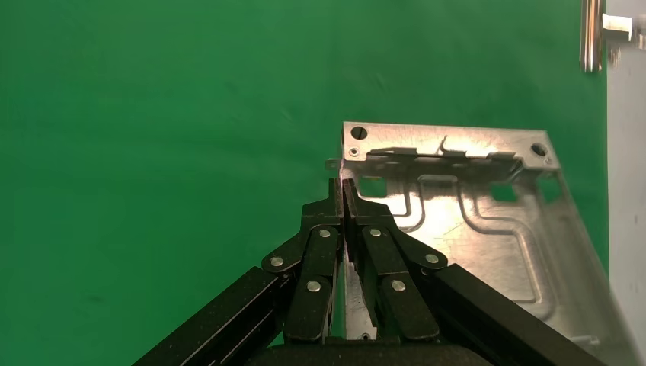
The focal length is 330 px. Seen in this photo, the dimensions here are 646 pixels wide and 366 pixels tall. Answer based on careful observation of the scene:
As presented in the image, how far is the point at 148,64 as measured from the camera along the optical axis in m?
0.248

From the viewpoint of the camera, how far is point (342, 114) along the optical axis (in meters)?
0.250

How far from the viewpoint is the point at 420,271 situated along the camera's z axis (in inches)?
3.92
